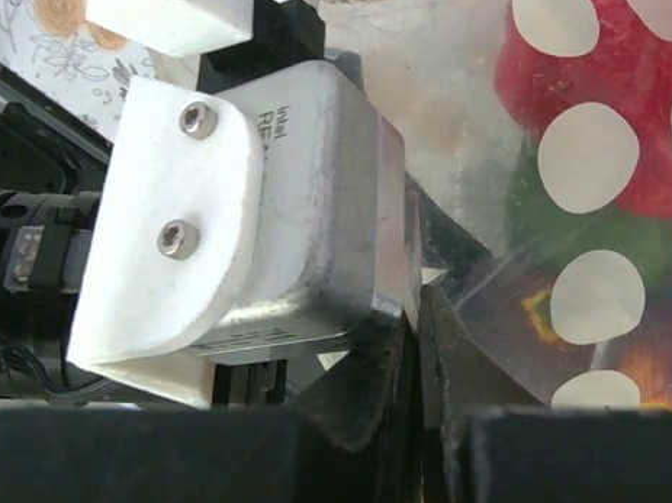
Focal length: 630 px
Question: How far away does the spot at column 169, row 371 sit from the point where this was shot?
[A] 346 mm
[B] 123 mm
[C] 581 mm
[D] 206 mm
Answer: B

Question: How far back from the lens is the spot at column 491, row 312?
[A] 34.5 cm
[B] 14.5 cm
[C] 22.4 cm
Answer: B

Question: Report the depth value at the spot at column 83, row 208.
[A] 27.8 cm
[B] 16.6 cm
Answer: B

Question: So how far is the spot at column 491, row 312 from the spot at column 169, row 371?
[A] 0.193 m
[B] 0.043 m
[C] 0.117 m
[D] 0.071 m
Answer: D

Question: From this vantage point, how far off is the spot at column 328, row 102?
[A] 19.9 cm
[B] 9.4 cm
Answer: B

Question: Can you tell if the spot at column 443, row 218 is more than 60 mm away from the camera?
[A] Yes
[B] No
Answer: A

